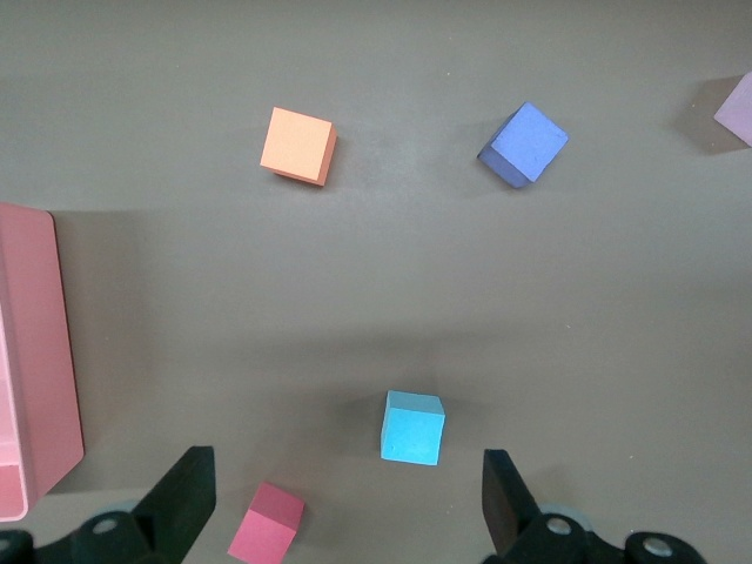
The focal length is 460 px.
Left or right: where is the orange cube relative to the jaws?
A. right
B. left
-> B
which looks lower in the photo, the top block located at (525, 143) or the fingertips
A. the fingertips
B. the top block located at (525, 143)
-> A
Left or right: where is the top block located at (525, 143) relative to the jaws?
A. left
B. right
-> B
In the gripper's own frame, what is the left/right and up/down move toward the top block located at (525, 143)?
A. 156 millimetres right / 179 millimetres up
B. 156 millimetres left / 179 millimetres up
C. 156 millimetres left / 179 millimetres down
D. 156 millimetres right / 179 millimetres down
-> A
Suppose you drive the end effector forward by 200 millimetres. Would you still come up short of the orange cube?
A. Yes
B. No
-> A
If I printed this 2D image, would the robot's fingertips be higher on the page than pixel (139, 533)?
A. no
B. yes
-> B
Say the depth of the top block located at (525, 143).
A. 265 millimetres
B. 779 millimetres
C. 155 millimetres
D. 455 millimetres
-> D
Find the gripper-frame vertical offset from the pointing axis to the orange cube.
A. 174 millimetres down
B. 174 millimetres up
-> B
